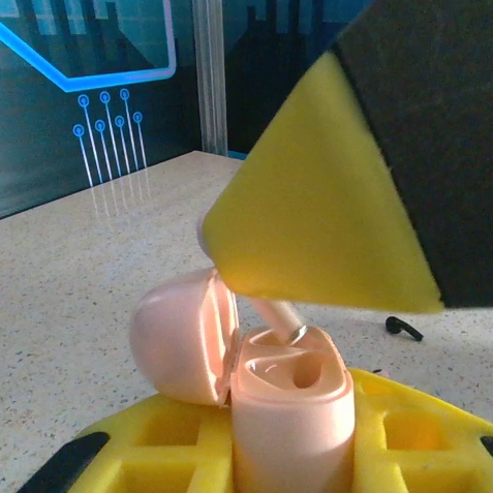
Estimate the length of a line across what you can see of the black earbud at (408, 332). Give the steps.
True span ≈ 3.2 cm
Endpoints: (386, 321), (422, 340)
Apparent span = √((422 − 386)² + (340 − 321)²) = 41 px
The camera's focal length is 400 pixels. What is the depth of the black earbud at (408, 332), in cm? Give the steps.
Depth = focal length × true span ÷ apparent span = 400 × 3.2 ÷ 41 = 31.2 cm
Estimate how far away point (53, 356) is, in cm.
30.9
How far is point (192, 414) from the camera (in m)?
0.067
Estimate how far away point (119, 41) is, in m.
0.599
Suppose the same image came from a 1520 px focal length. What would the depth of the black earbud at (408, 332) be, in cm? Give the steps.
Depth = focal length × true span ÷ apparent span = 1520 × 3.2 ÷ 41 = 118.6 cm
